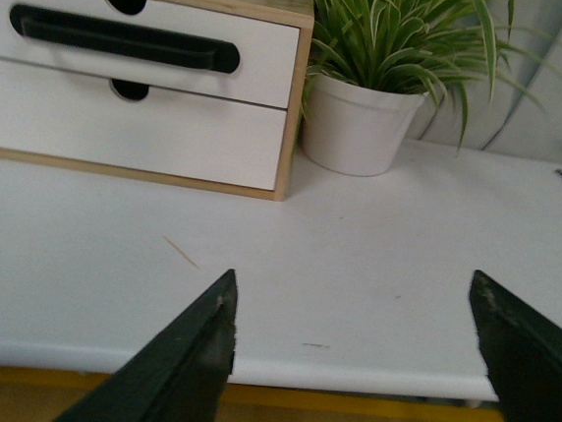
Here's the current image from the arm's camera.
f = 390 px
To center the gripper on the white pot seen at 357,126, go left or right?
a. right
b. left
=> a
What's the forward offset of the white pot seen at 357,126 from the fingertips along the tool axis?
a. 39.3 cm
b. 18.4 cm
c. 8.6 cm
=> a
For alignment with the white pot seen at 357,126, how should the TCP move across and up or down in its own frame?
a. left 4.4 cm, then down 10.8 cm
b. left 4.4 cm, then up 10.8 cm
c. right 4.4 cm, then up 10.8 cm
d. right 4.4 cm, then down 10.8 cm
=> d
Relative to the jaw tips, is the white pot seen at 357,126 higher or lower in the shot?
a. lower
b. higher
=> b
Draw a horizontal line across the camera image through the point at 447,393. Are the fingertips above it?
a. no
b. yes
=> b
